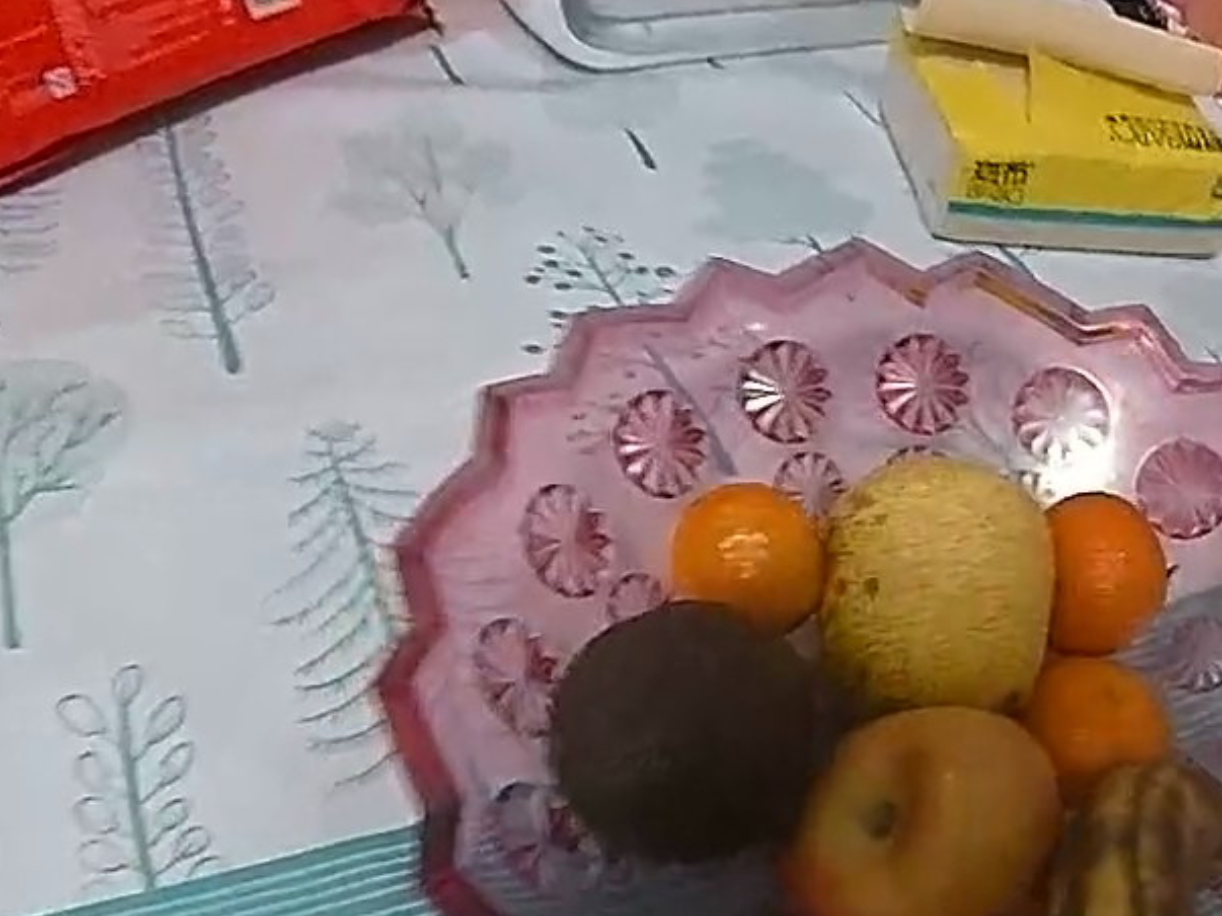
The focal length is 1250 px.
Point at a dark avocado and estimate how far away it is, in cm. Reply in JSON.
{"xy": [688, 734], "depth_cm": 25.1}
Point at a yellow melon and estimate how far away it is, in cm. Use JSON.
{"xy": [935, 582], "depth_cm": 27.8}
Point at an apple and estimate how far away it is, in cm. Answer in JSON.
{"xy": [921, 835], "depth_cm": 24.2}
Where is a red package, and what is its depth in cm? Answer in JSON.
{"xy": [49, 15], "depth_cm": 44.2}
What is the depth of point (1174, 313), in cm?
43.2
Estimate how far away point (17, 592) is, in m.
0.36
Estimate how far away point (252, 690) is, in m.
0.34
